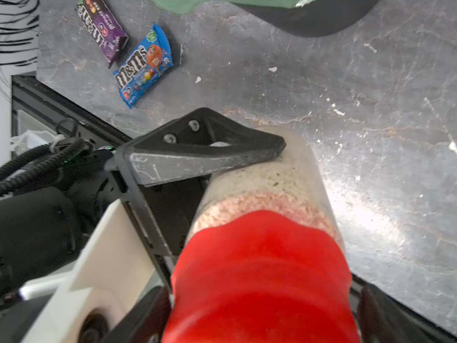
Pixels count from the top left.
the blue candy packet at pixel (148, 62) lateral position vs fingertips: Left 17.9 cm
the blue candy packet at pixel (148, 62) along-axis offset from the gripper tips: 33.8 cm
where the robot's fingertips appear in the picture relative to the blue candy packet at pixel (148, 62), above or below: Below
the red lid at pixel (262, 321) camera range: 7.2 cm
